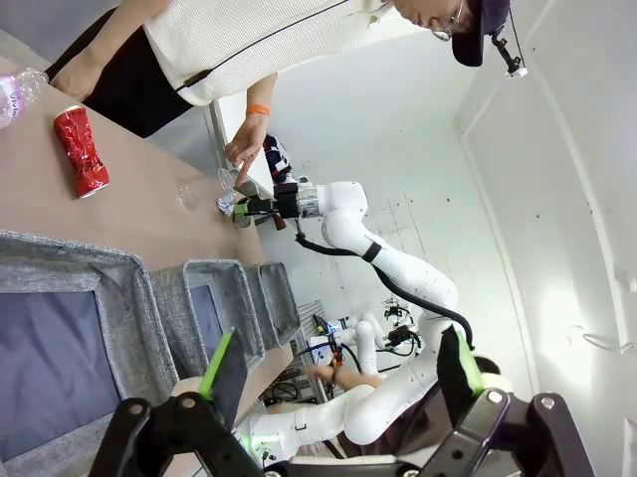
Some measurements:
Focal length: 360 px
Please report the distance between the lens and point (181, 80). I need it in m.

0.68 metres

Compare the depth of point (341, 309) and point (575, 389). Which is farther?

point (341, 309)

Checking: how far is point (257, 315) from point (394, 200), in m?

3.01 metres

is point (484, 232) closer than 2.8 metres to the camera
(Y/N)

N

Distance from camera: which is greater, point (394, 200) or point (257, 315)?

point (394, 200)

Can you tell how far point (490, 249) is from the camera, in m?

3.50 metres

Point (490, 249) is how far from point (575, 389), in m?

1.70 metres

